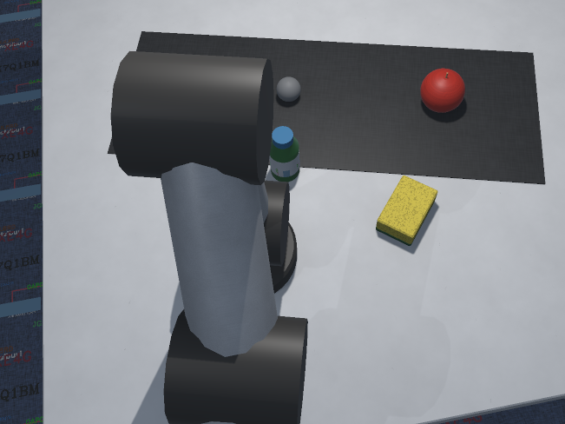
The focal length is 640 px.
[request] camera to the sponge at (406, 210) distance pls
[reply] Depth: 89.9 cm.
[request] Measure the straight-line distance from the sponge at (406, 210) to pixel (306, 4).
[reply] It comes to 45.7 cm.
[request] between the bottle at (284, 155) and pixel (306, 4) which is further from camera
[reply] The farther one is pixel (306, 4).
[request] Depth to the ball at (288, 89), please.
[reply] Approximately 100.3 cm.
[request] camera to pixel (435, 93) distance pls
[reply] It's roughly 96.5 cm from the lens.
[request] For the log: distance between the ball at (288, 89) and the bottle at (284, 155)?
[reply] I'd say 15.0 cm.
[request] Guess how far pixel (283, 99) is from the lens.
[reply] That's 101.8 cm.
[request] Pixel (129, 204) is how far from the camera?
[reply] The camera is 96.1 cm from pixel (129, 204).
